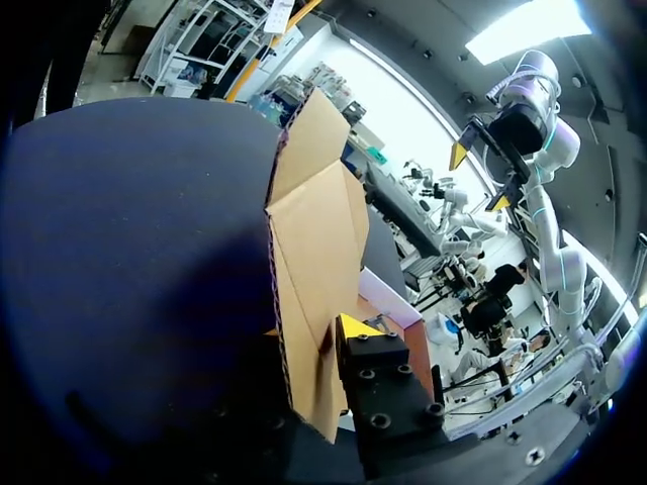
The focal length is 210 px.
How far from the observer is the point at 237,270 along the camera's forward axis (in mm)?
186

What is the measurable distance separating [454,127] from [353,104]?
88.95 inches

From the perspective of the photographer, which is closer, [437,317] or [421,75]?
[437,317]

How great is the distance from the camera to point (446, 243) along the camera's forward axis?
5.850 feet

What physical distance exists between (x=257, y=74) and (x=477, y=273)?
693.5cm

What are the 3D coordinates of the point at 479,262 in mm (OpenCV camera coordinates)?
(4168, 669, 4653)

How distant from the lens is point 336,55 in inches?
139.37

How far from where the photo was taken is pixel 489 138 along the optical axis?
8.77 inches

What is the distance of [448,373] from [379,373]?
114.51 inches

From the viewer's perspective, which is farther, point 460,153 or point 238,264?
point 460,153

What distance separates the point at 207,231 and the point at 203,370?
13.1cm

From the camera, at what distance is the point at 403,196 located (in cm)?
193.7

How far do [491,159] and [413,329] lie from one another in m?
5.179

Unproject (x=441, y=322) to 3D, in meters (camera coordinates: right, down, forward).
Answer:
(1.365, 1.007, 2.106)

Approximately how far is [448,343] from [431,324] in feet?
1.406

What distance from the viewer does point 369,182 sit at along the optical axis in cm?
147.4

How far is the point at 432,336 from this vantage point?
2127 mm

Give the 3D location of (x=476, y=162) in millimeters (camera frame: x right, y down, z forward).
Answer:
(3679, -1835, 4005)

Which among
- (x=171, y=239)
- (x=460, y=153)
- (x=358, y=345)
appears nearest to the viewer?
(x=358, y=345)

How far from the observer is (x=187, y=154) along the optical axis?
0.238 meters

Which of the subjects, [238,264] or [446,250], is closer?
[238,264]

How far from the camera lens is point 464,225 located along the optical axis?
128.3cm

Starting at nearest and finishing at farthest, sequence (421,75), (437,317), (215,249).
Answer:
1. (215,249)
2. (437,317)
3. (421,75)
